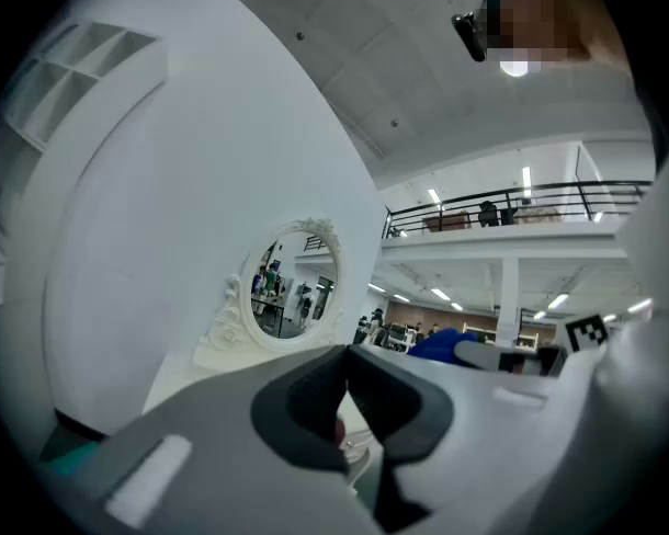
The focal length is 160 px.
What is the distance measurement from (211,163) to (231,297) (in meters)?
0.568

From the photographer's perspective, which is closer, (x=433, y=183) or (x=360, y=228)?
(x=360, y=228)

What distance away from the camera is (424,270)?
372.9 cm

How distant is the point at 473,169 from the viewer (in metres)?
2.882

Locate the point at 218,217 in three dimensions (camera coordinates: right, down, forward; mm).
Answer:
(-469, -199, 580)

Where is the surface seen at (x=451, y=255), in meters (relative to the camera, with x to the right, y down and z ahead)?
(1.958, -0.189, 2.405)

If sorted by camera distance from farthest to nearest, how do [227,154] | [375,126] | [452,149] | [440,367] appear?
[375,126] → [452,149] → [227,154] → [440,367]

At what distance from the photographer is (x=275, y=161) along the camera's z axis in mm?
707

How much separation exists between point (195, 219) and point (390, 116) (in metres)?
4.728

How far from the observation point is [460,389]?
46mm

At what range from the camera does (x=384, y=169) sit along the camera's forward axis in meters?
4.249

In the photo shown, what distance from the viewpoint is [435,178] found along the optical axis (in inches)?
145.36

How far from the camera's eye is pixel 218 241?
23.10 inches

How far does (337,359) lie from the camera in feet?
0.317

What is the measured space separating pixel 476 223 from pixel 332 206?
342.2 centimetres

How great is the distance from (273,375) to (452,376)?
8.2 cm

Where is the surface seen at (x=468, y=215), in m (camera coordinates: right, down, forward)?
(2.609, -1.016, 2.571)

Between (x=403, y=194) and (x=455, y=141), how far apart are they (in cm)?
226.5

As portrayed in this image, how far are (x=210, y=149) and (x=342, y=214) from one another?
0.758 metres

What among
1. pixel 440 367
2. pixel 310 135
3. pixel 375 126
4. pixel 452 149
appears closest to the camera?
pixel 440 367

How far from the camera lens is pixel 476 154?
96.51 inches

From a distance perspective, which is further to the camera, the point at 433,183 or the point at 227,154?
the point at 433,183
